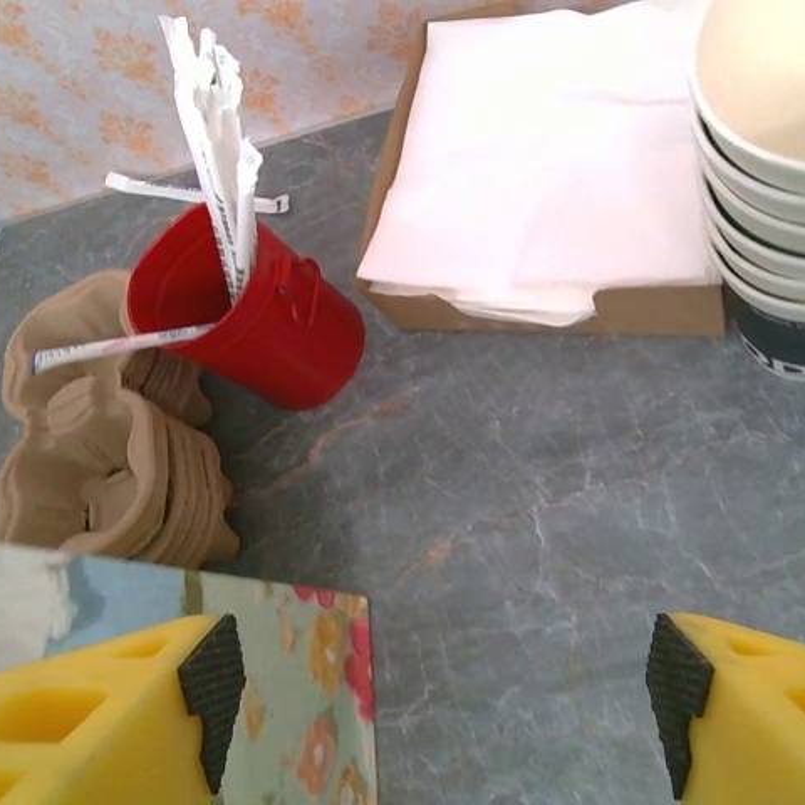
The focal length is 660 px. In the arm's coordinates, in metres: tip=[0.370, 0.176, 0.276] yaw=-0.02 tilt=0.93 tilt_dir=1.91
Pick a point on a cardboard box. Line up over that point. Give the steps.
Cardboard box: pixel (690, 309)
Where the gripper would land: (675, 660)
Gap right in the picture ≈ 0.034 m
Gap up in the picture ≈ 0.165 m
Picture right, in the arm's axes = (cos(yaw), sin(yaw)) = (cos(-0.02), sin(-0.02)) = (1.000, -0.020)
Picture up, in the arm's axes = (-sin(yaw), cos(yaw)) = (0.020, 1.000)
Move = gap right × picture right + gap up × picture up = 0.034 × (1.000, -0.020) + 0.165 × (0.020, 1.000) = (0.037, 0.164) m
Target = tip + move = (0.370, 0.176) + (0.037, 0.164) = (0.407, 0.340) m
Length of the move = √(0.037² + 0.164²) = 0.168 m
Lined up already (within 0.02 m)? 0.168 ≥ 0.02, so no
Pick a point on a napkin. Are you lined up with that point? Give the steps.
Napkin: pixel (544, 192)
Where the gripper would land: (675, 660)
Gap right in the picture ≈ -0.032 m
Gap up in the picture ≈ 0.250 m
Picture right, in the arm's axes = (cos(yaw), sin(yaw)) = (cos(-0.02), sin(-0.02)) = (1.000, -0.020)
Picture up, in the arm's axes = (-sin(yaw), cos(yaw)) = (0.020, 1.000)
Move = gap right × picture right + gap up × picture up = -0.032 × (1.000, -0.020) + 0.250 × (0.020, 1.000) = (-0.027, 0.251) m
Target = tip + move = (0.370, 0.176) + (-0.027, 0.251) = (0.343, 0.427) m
Length of the move = √((-0.027)² + 0.251²) = 0.252 m
Lined up (within 0.02 m)? 0.252 ≥ 0.02, so no
